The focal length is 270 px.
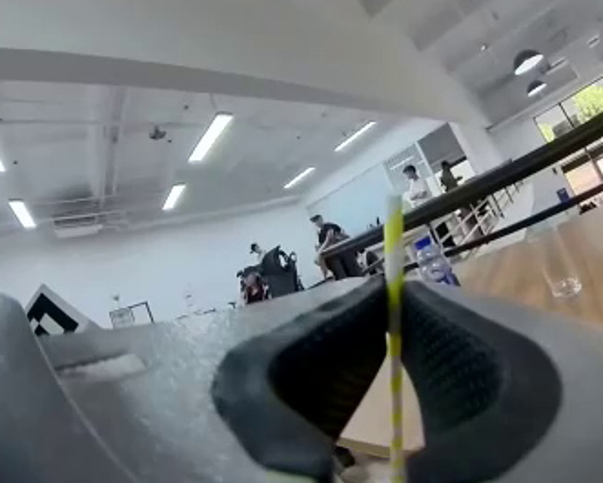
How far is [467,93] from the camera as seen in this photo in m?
4.950

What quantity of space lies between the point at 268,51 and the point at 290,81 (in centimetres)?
28.0

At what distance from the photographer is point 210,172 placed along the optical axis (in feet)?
19.359

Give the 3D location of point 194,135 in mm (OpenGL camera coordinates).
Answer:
(-1949, 1707, -4670)

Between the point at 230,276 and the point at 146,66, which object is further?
the point at 230,276

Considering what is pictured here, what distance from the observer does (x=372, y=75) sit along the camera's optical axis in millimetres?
2567

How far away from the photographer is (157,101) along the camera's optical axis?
11.568ft

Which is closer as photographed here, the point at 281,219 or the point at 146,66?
the point at 146,66

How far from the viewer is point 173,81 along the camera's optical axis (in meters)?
1.493

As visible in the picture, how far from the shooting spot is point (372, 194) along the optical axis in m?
5.715

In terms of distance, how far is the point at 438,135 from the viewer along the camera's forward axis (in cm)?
495.2

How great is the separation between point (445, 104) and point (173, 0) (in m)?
4.237

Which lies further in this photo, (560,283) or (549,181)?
(549,181)

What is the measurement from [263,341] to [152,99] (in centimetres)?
438.2

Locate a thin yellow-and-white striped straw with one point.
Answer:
(394,232)

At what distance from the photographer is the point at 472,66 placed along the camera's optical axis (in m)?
4.290

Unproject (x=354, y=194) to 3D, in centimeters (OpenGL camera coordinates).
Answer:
(112.2, 99.9, -592.4)

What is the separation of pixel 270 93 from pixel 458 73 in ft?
16.542
